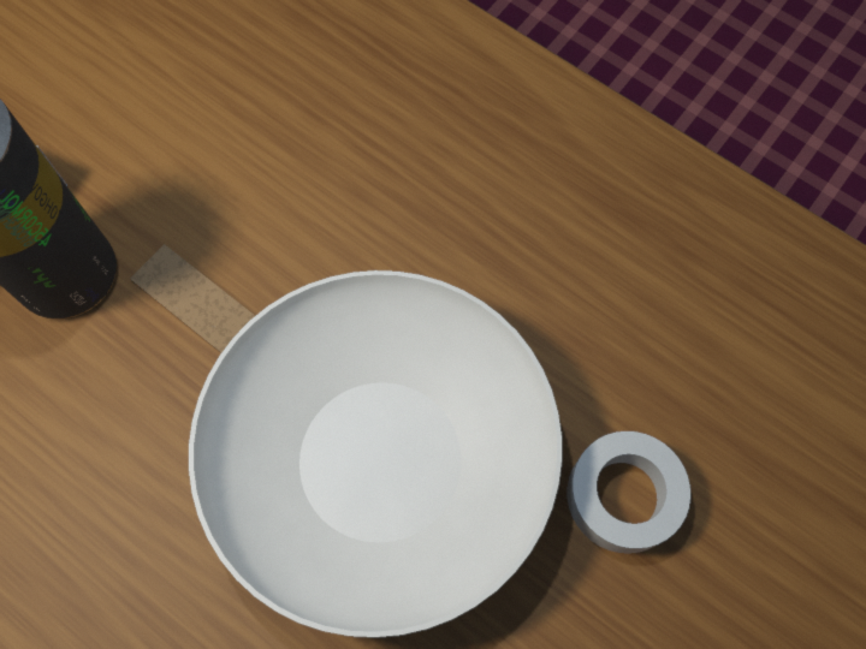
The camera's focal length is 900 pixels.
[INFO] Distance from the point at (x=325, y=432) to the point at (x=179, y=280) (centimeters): 11
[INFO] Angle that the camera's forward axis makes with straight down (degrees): 21
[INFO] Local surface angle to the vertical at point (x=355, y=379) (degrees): 64
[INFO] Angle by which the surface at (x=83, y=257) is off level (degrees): 90
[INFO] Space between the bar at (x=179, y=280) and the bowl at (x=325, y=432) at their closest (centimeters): 3
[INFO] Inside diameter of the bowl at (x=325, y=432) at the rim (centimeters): 16
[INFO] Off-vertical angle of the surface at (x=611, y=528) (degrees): 90
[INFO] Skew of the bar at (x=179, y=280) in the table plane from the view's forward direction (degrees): 51
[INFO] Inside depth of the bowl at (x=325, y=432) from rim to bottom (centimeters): 4
